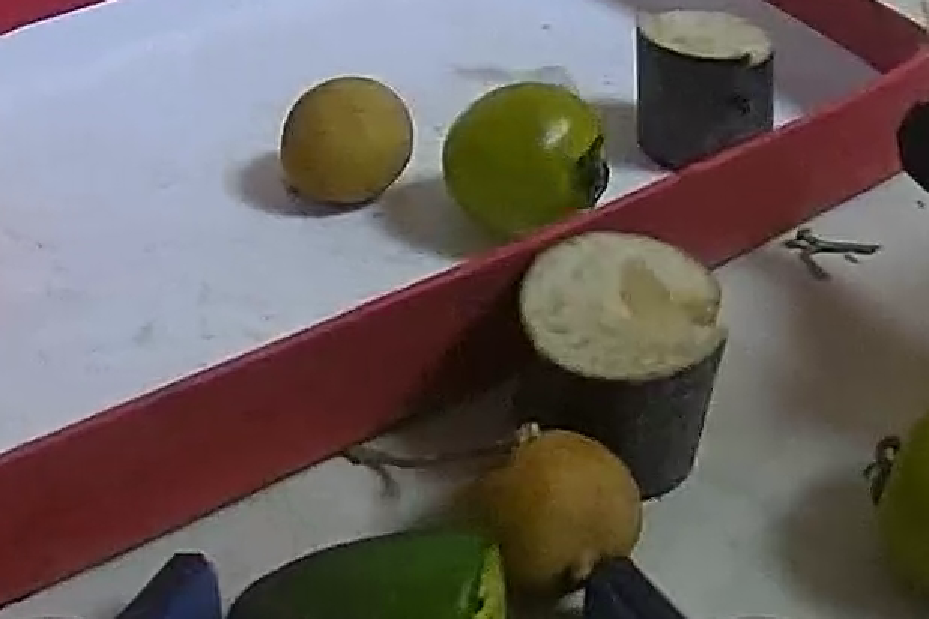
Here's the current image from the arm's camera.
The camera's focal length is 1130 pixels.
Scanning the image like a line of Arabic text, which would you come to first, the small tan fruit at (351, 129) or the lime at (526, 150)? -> the lime
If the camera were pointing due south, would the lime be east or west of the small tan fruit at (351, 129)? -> west
